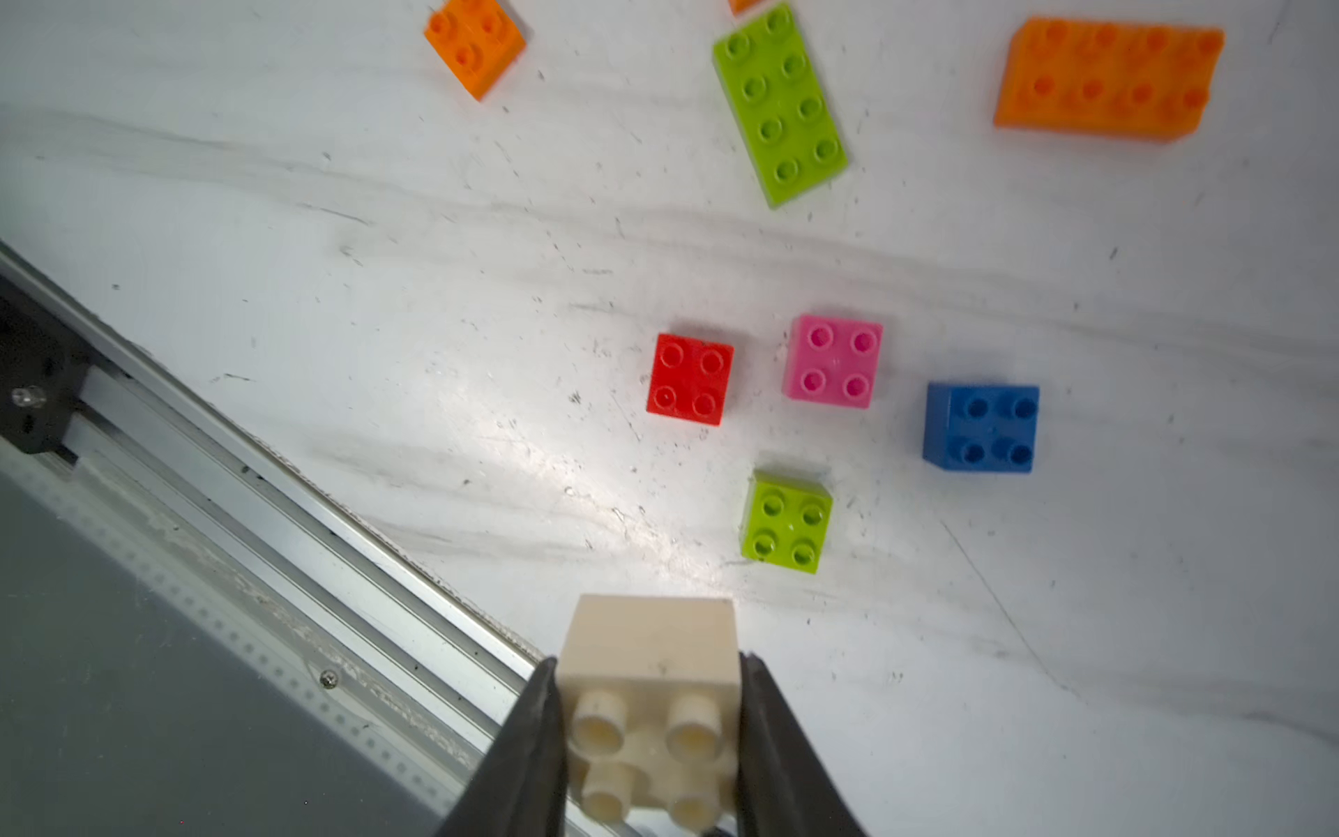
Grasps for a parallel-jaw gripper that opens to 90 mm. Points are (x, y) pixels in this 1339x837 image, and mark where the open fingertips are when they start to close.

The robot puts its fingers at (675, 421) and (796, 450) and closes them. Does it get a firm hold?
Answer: No

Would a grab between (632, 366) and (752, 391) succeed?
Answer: Yes

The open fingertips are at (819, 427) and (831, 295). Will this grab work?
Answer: Yes

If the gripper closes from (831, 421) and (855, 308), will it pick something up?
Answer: Yes

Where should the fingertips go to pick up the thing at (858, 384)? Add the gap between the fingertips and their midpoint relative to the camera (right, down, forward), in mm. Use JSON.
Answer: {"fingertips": [[761, 352], [894, 372]], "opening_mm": 55, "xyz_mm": [74, -22, 197]}

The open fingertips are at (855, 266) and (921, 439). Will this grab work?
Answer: No

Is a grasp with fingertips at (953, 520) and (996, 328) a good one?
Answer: Yes

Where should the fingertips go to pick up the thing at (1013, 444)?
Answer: [[900, 421], [1040, 428]]

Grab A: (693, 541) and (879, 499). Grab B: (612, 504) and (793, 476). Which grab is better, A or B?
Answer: A

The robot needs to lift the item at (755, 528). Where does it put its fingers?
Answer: [[721, 503], [844, 530]]

